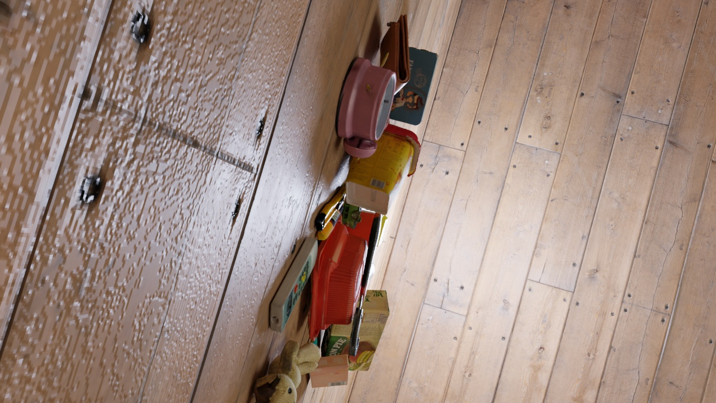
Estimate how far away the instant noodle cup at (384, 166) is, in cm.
86.5
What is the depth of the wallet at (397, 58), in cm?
82.4
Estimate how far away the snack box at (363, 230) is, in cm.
106.3
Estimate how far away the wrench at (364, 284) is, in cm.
88.0
